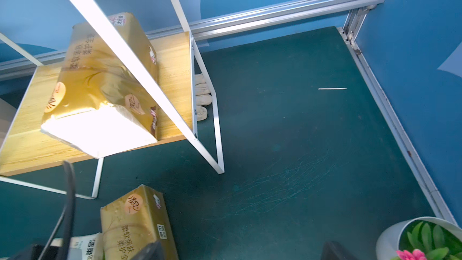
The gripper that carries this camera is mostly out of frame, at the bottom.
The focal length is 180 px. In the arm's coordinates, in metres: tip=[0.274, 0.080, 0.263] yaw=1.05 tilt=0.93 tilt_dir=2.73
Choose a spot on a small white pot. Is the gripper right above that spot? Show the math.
Small white pot: at (387, 245)
Where the gripper would land: (260, 252)
Offset right in the picture ≈ 0.181 m
Offset up in the picture ≈ 0.012 m
Picture right, in the arm's axes = (cos(yaw), sin(yaw)) = (cos(1.05), sin(1.05)) = (0.498, 0.867)
Picture up, in the arm's axes = (-sin(yaw), cos(yaw)) = (-0.867, 0.498)
Move = offset right × picture right + offset up × picture up = 0.181 × (0.498, 0.867) + 0.012 × (-0.867, 0.498) = (0.080, 0.163) m
Goal = tip + move = (0.274, 0.080) + (0.080, 0.163) = (0.354, 0.243) m
Length of the move = √(0.080² + 0.163²) = 0.182 m
Lined up (within 0.02 m)? 0.182 ≥ 0.02, so no
